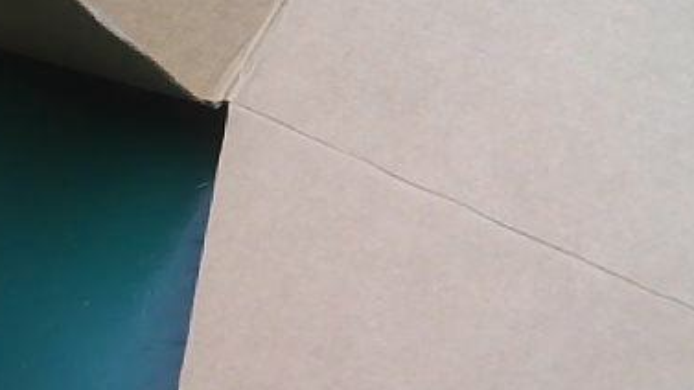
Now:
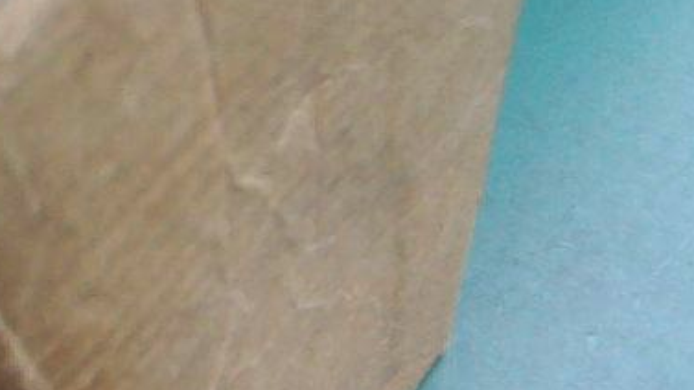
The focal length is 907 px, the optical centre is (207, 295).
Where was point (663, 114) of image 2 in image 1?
out of view
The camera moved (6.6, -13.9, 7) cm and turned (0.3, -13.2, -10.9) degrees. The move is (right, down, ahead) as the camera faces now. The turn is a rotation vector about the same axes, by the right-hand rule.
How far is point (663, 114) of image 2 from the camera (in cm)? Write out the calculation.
Match in image 1: out of view, so can't triangulate
Depth ≈ 26.3 cm
